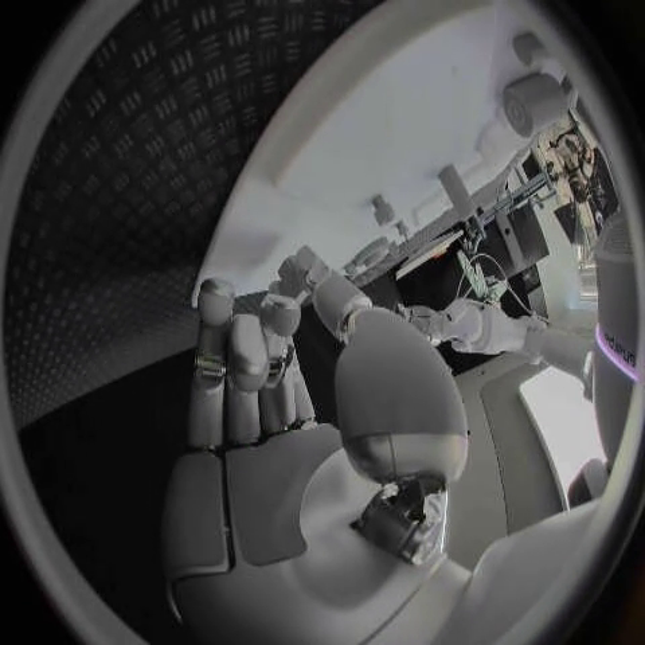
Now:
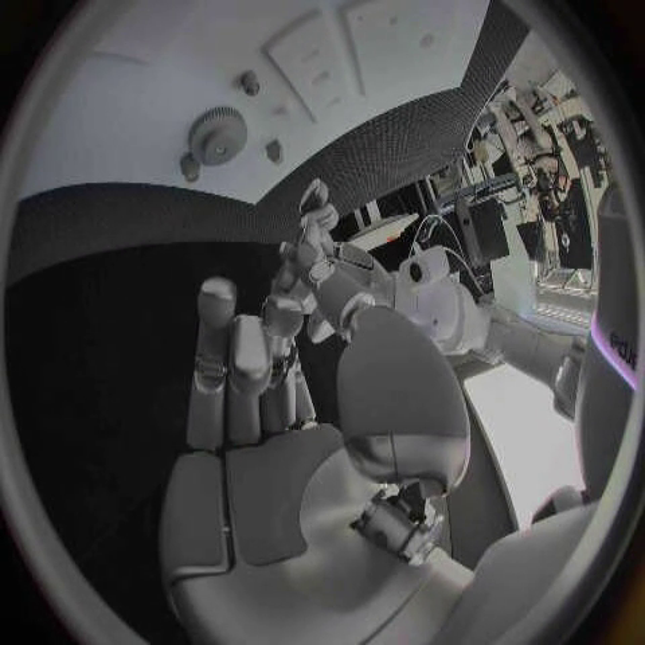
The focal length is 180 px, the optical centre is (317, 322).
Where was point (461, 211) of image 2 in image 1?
[501, 222]
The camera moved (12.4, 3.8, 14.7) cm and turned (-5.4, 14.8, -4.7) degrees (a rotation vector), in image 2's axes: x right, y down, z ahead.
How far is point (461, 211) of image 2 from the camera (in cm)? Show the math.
Match in image 1: (501, 222)
Lens distortion: too large to triangulate
Depth ≈ 81.6 cm
